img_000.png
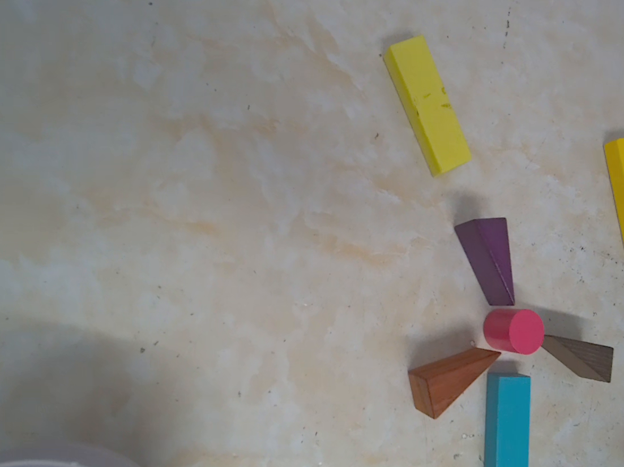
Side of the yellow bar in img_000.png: right.
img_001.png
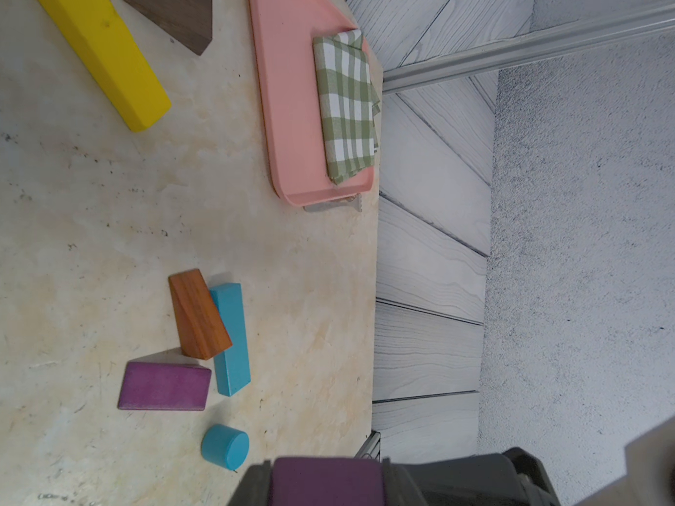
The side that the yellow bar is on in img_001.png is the left.
